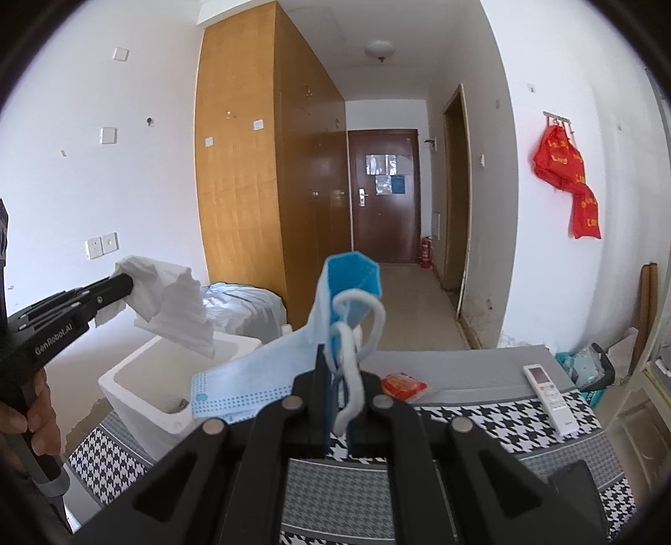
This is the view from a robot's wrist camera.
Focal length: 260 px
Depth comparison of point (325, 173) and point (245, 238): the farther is point (325, 173).
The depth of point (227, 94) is 1.15 m.
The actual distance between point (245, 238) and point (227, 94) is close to 0.95 m.
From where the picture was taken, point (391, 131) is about 3.20 m away.
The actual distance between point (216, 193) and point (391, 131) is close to 2.90 m.
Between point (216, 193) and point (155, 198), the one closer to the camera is point (155, 198).
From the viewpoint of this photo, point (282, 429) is 0.06 m away.
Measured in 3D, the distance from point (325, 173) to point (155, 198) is 1.61 m.
